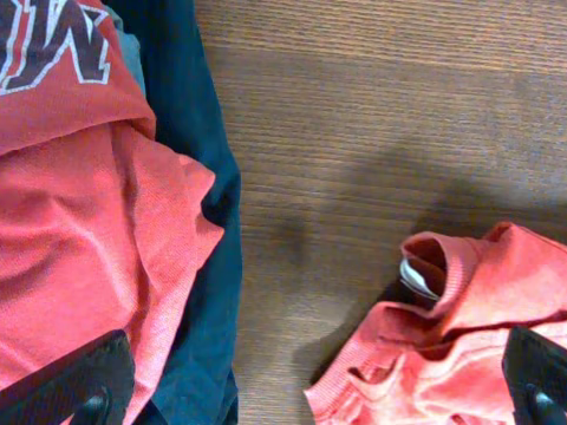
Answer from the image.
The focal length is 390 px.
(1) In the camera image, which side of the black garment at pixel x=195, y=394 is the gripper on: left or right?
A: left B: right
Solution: B
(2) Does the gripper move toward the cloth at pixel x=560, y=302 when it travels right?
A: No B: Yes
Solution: B
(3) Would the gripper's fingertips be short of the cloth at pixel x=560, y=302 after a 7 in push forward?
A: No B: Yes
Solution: A
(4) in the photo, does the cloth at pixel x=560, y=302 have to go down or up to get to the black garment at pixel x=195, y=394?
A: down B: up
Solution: A
